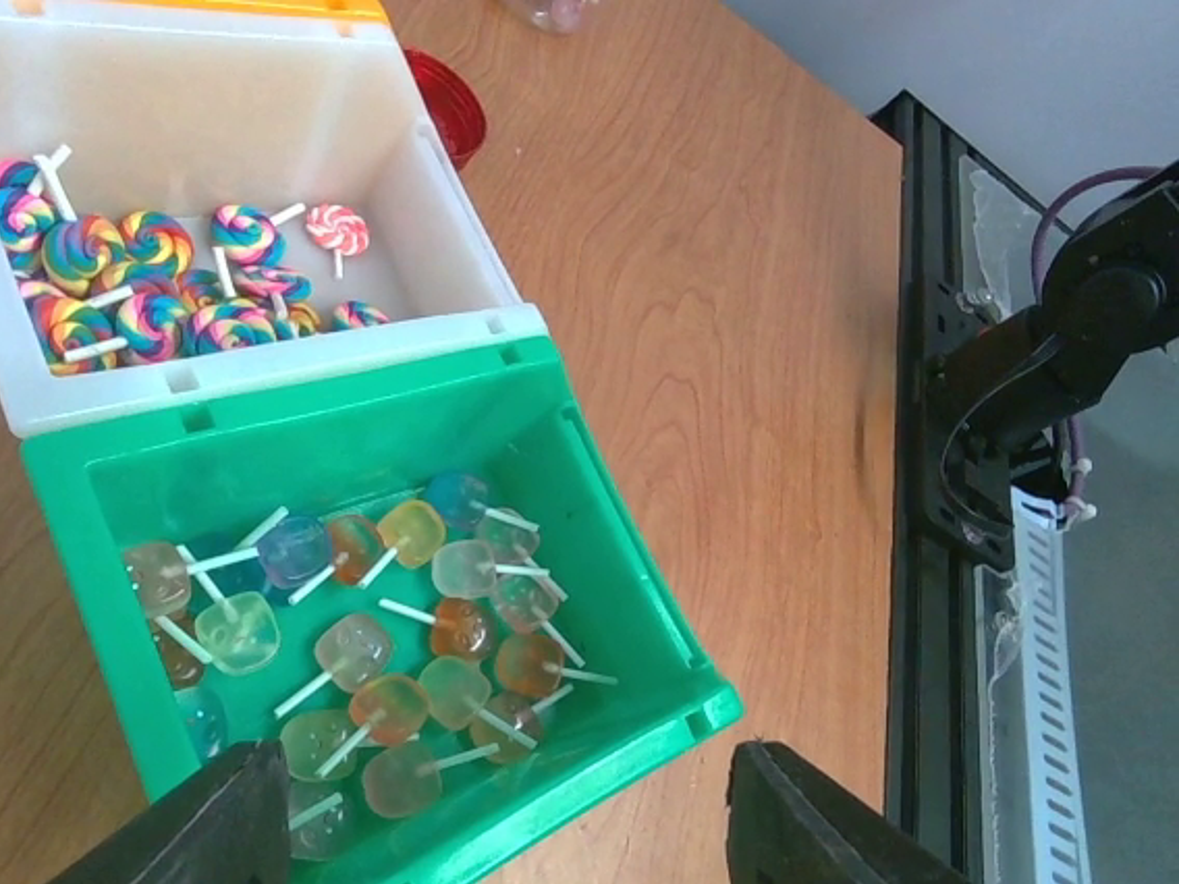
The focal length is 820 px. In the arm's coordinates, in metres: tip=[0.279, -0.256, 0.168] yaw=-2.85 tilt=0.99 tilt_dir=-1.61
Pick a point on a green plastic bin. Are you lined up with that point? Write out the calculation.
Green plastic bin: pixel (355, 440)
Going straight down, the gripper lands at: (259, 866)
Gap right in the image ~ 0.001 m
Gap up in the image ~ 0.104 m
Image right, in the arm's axes = (cos(yaw), sin(yaw)) = (cos(-2.85), sin(-2.85)) = (-0.958, -0.287)
Image up, in the arm's axes = (-sin(yaw), cos(yaw)) = (0.287, -0.958)
Move = gap right * image right + gap up * image up = 0.001 * (-0.958, -0.287) + 0.104 * (0.287, -0.958) = (0.029, -0.100) m
Goal = tip + move = (0.279, -0.256) + (0.029, -0.100) = (0.308, -0.356) m
Length of the move = sqrt(0.029**2 + (-0.100)**2) = 0.104 m
Lined up (within 0.02 m)? 0.104 >= 0.02, so no
